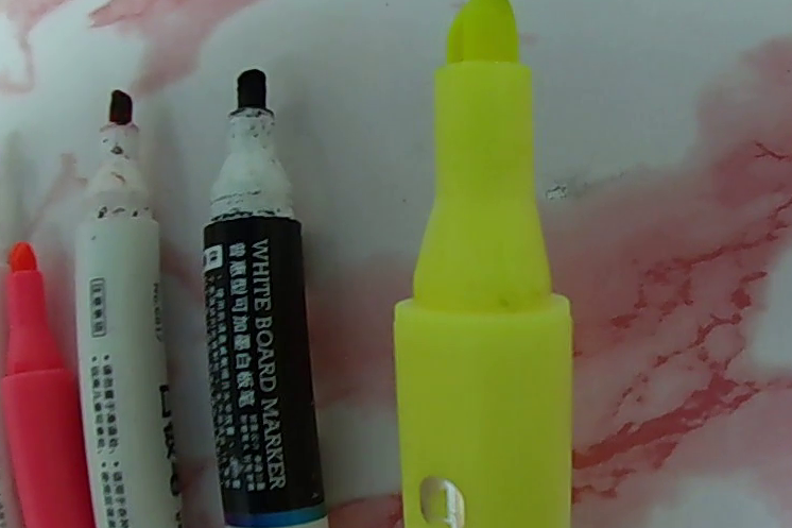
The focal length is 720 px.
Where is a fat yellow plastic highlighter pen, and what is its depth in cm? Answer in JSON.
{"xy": [484, 330], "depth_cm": 5.4}
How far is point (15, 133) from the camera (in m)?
0.12
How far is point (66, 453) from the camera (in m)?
0.11
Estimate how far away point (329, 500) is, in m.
0.11
